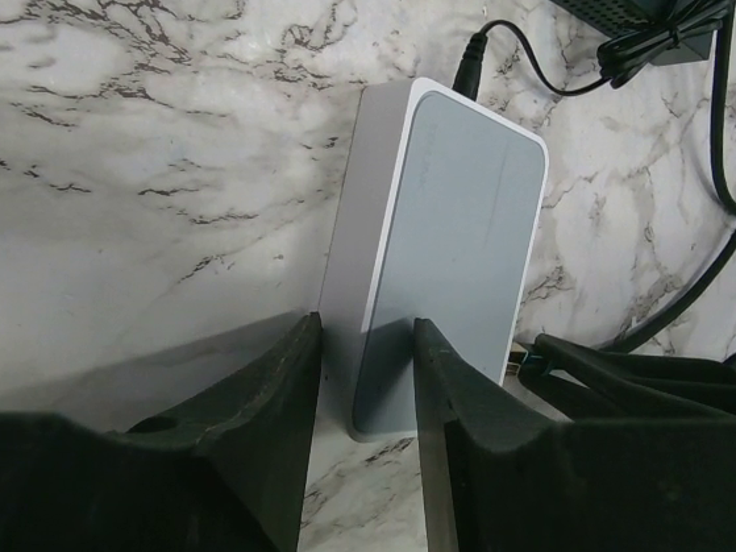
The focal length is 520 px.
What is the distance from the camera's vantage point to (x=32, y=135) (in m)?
0.106

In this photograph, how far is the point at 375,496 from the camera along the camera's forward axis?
18.6 cm

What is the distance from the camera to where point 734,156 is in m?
0.346

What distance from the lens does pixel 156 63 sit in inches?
4.63

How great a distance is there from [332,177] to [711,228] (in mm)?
313

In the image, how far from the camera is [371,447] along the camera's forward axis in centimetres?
18.0

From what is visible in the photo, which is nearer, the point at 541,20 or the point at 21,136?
the point at 21,136

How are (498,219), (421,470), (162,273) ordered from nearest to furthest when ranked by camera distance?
(421,470)
(162,273)
(498,219)

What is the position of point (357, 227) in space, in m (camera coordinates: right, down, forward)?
(-0.003, -0.014, 0.146)

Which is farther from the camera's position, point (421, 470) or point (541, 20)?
point (541, 20)

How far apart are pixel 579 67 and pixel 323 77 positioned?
0.132m

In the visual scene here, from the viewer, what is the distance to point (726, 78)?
29.0 centimetres

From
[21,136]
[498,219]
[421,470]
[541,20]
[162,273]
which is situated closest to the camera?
[421,470]

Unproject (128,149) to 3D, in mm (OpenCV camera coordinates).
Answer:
(-54, -29, 117)

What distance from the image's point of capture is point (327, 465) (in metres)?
0.170

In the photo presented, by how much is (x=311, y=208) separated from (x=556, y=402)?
0.127 meters

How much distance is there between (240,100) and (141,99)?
2.4 centimetres

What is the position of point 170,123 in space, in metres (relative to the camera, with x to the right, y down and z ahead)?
(-0.046, -0.036, 0.122)

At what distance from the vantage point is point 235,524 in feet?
0.208

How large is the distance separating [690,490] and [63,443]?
0.040 metres

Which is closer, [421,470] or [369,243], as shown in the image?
[421,470]

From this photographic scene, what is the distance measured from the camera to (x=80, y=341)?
11.9 centimetres

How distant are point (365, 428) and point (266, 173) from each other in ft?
0.249
